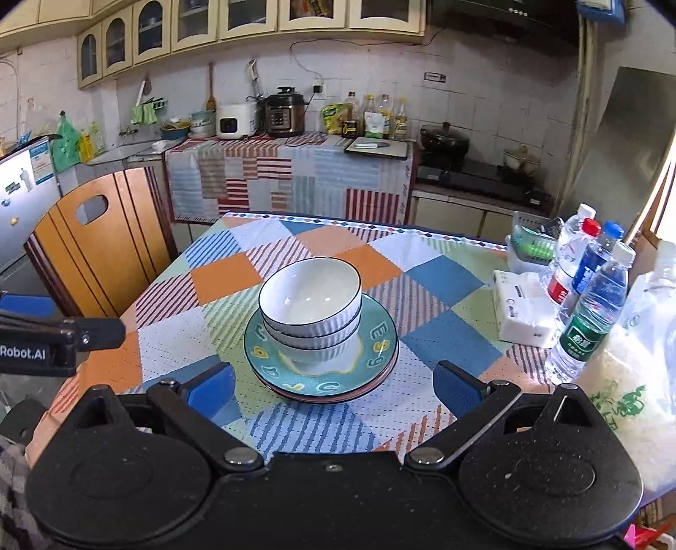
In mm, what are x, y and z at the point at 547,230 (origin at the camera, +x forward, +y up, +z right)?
(564, 139, 468)

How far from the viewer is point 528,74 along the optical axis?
114.1 cm

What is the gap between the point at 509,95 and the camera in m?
1.254

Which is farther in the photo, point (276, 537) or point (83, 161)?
point (83, 161)

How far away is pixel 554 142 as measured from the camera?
1270mm

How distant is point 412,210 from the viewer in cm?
139.7

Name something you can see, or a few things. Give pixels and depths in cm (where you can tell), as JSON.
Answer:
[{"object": "tablecloth", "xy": [321, 250]}, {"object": "bowls", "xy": [311, 311], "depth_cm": 35.1}, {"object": "top plate", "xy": [380, 339], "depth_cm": 41.3}]

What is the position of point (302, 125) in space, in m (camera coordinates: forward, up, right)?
(1.547, 0.922, -0.168)

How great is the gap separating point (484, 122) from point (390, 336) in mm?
1591

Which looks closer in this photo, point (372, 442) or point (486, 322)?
point (372, 442)

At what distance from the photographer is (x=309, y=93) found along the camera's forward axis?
1.515 meters

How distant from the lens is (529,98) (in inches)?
48.17

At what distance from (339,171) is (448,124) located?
625 millimetres

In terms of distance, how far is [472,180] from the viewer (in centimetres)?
129.5

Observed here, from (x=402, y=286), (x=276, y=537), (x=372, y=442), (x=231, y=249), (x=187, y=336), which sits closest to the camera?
(x=276, y=537)

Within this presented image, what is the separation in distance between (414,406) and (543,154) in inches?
68.93

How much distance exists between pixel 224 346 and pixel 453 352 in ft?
1.102

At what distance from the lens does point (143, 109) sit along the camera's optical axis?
5.216ft
